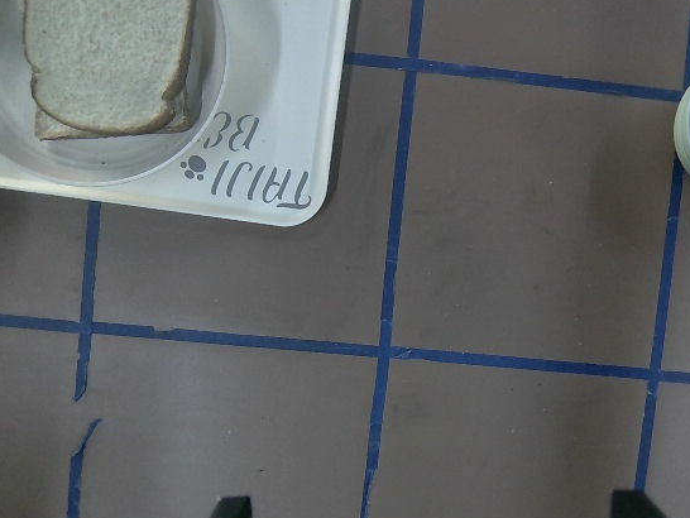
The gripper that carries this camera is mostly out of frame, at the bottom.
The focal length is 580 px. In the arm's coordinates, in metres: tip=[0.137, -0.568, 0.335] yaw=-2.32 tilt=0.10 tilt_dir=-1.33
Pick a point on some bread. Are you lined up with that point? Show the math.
Bread: pixel (108, 53)
Going straight down, the gripper lands at: (378, 360)
Gap right in the image: about -0.188 m
Gap up in the image: about 0.228 m
Image right, in the arm's axes = (cos(yaw), sin(yaw)) = (cos(-2.32), sin(-2.32)) = (-0.681, -0.732)
Image up, in the arm's axes = (-sin(yaw), cos(yaw)) = (0.732, -0.681)
Move = gap right * image right + gap up * image up = -0.188 * (-0.681, -0.732) + 0.228 * (0.732, -0.681) = (0.295, -0.018) m
New position = tip + move = (0.137, -0.568) + (0.295, -0.018) = (0.432, -0.586) m
Distance to move = sqrt(0.295^2 + (-0.018)^2) = 0.296 m
Lined up (within 0.02 m)? 0.296 >= 0.02, so no
